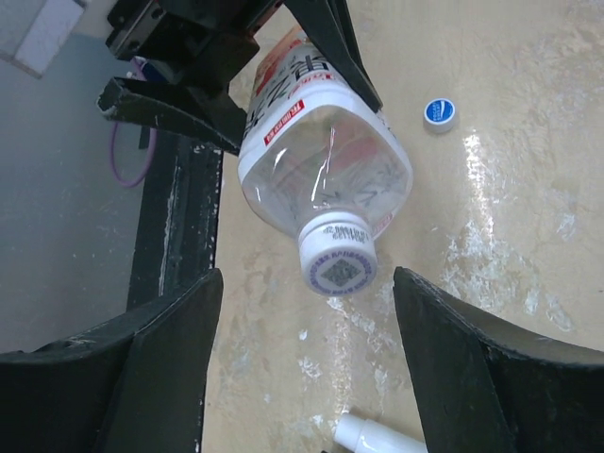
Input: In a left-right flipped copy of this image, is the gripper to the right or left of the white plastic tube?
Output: right
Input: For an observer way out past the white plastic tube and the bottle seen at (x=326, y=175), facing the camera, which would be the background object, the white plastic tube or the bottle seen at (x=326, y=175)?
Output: the bottle
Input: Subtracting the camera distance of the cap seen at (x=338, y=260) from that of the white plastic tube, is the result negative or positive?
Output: positive
